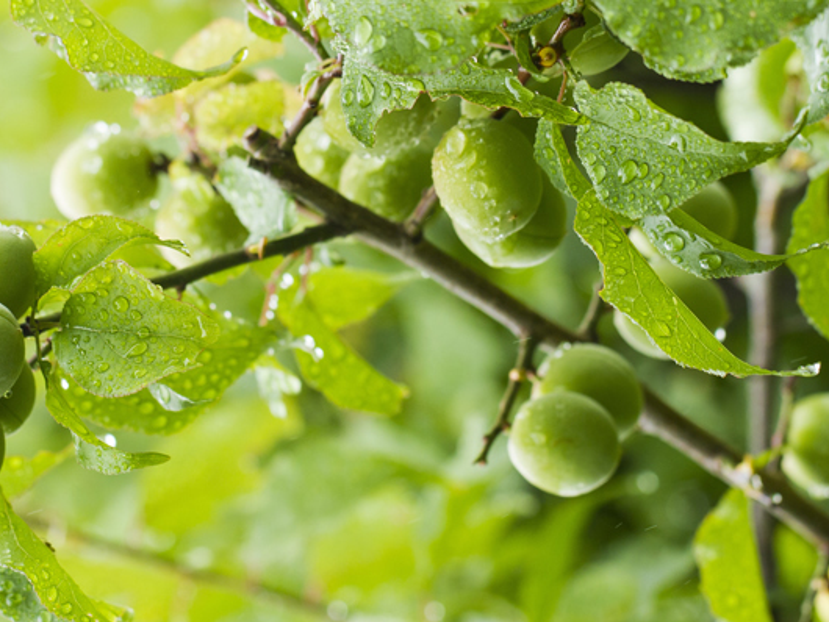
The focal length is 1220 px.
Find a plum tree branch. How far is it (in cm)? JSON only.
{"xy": [551, 335], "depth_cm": 42.9}
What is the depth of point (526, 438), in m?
0.394
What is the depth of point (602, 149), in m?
0.301
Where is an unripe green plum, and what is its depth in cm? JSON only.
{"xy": [487, 178], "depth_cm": 34.0}
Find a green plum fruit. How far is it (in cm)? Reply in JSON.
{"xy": [563, 444], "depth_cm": 38.8}
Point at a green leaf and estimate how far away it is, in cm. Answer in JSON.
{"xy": [656, 299], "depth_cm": 31.1}
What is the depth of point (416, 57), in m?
0.268
